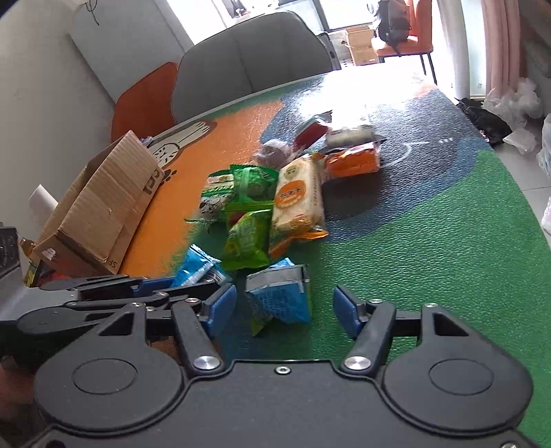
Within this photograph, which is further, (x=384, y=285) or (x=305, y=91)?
(x=305, y=91)

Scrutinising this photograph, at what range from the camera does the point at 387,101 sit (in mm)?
299

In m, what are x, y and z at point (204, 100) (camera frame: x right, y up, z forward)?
(-0.228, 0.370, 0.650)

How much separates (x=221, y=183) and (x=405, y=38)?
177.5 cm

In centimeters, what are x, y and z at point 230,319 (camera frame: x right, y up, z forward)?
(-4.1, -7.0, 18.7)

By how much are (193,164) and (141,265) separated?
7.17 inches

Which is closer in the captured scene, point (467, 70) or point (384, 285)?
point (384, 285)

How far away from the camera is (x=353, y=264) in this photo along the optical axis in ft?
0.589

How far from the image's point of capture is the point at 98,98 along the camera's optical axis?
2.828 feet

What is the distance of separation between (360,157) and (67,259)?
36.2 centimetres

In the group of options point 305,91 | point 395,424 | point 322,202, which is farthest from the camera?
point 305,91

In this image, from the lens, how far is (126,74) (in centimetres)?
82.4

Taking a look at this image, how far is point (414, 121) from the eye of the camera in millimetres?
253

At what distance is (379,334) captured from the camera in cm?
7.1

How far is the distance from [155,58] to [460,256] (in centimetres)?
115.4

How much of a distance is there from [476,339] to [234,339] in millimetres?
161

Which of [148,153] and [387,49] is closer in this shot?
[148,153]

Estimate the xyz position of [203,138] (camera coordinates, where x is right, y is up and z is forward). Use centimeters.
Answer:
(-14.7, 16.5, 43.3)

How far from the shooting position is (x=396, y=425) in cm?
3.5

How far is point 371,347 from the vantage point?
2.53 inches

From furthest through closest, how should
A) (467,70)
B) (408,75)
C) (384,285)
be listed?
1. (467,70)
2. (408,75)
3. (384,285)

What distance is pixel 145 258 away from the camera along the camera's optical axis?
0.278 metres

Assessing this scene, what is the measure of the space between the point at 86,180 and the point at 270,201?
383mm
